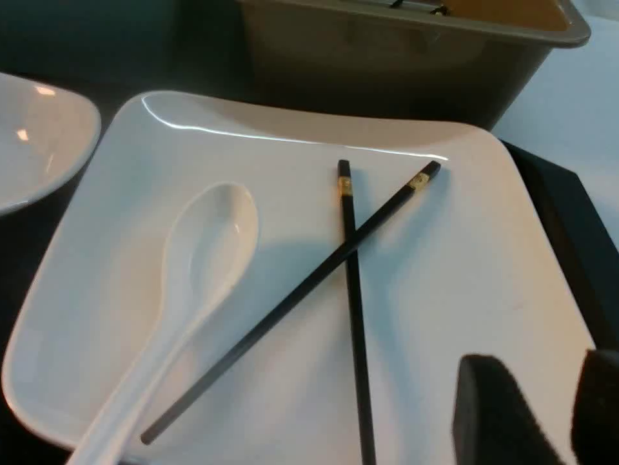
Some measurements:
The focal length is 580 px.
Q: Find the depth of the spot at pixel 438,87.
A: 37.4 centimeters from the camera.
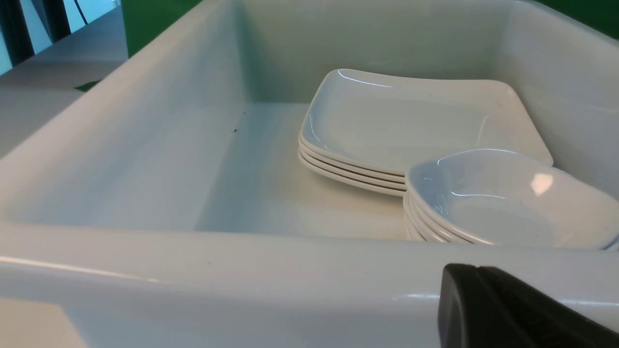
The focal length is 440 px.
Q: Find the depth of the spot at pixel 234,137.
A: 51.4 centimeters from the camera.
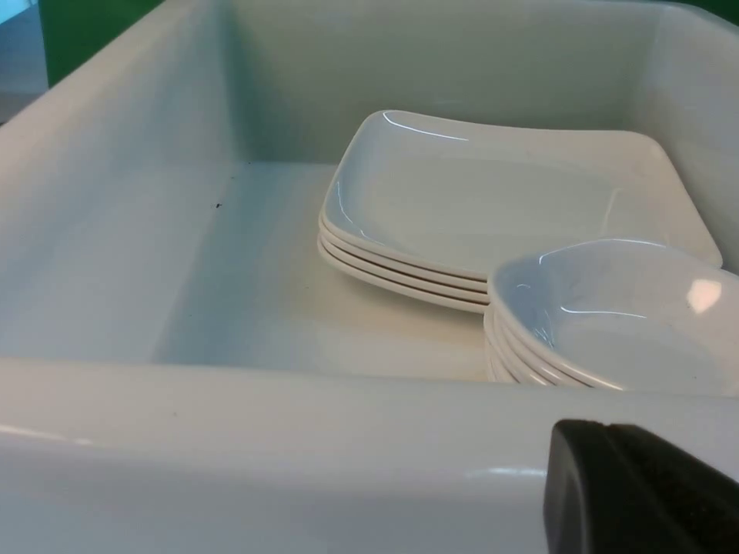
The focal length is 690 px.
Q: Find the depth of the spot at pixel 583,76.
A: 57.4 centimeters from the camera.
